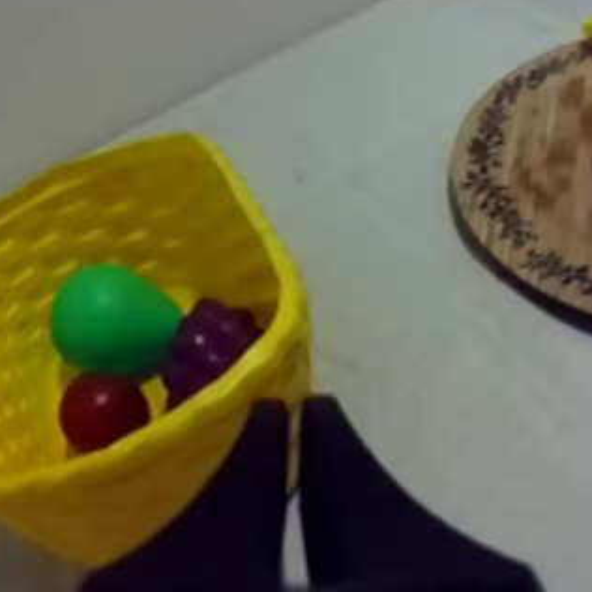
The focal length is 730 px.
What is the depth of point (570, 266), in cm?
34.8
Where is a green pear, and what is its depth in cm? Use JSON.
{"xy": [113, 315], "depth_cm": 37.2}
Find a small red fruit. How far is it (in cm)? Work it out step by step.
Location: (100, 409)
Edge pixels: (62, 426), (140, 387)
Size in pixels = √((140 − 62)² + (426 − 387)²) = 87 px
True size ≈ 4.5 cm
Distance = focal length × true size / size in pixels = 730 × 4.5 / 87 = 37.8 cm
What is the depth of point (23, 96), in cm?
60.9
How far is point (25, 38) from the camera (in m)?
0.583
